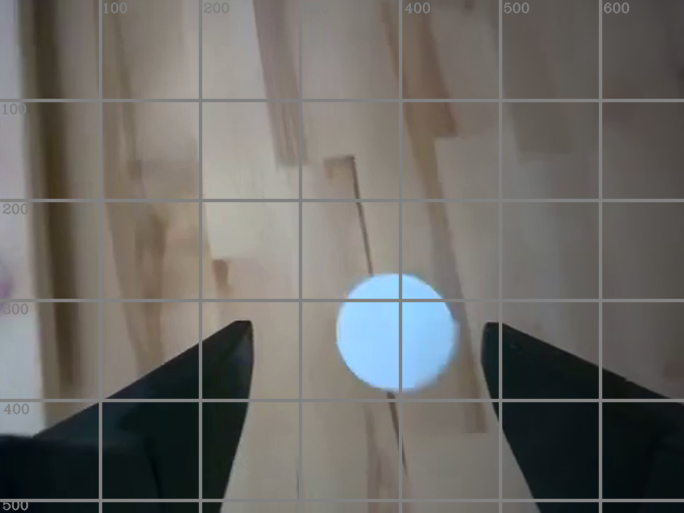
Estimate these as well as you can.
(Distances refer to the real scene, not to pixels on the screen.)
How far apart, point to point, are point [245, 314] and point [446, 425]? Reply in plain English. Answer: Approximately 12.1 centimeters.
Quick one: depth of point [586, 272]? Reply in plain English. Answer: Looks like 24.1 centimeters.
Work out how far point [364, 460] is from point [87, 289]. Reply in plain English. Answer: Approximately 18.3 centimeters.
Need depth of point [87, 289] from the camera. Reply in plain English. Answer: Maybe 26.2 centimeters.
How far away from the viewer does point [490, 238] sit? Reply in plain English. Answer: Somewhere near 24.7 centimeters.
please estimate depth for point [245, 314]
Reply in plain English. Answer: Approximately 25.3 centimeters.
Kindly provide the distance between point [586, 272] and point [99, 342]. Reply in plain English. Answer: Just about 26.9 centimeters.
